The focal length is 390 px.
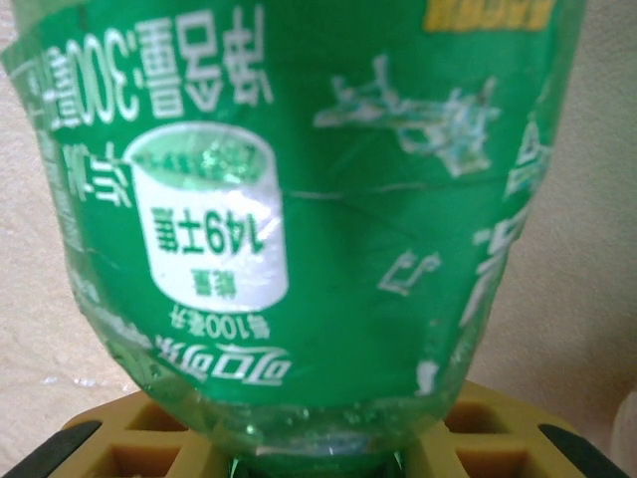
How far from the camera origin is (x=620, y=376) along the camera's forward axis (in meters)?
0.105

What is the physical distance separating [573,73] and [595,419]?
0.306 ft

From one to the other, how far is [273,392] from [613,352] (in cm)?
10.0

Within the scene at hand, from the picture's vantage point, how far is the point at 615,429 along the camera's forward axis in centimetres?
10.9

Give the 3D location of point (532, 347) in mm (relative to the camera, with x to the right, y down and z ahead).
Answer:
(57, 29, 102)

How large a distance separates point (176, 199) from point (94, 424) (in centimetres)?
4.4

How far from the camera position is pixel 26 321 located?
0.322ft

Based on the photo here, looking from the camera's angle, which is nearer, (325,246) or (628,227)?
(325,246)

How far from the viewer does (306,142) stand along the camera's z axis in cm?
4.2

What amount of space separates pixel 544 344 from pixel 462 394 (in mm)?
45

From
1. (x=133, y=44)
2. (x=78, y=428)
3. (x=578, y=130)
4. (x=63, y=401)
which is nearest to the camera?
(x=133, y=44)

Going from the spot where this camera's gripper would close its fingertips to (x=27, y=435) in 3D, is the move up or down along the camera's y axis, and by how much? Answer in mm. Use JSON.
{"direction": "down", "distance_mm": 22}

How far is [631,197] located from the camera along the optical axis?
9.0cm

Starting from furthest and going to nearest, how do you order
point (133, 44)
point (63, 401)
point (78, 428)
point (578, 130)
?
point (63, 401) > point (578, 130) > point (78, 428) > point (133, 44)

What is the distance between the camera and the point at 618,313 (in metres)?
0.099

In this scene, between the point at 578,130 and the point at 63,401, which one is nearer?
the point at 578,130

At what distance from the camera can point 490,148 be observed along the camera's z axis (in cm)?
4.5

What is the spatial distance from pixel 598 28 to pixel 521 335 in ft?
0.234

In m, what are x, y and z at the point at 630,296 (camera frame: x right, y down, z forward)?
(0.079, 0.015, 0.098)

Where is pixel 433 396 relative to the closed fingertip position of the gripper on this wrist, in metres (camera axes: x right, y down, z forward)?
(0.016, -0.011, -0.039)

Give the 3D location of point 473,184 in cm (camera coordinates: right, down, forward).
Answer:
(1.8, -0.6, 4.6)

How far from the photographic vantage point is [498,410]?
67 mm

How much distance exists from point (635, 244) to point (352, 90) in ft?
0.302

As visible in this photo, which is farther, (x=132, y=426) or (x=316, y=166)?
(x=132, y=426)

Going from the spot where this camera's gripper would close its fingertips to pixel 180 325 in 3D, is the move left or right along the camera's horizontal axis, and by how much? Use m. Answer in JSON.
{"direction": "left", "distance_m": 0.018}

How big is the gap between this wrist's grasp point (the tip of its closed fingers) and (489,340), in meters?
0.045

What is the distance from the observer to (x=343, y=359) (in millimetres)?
49
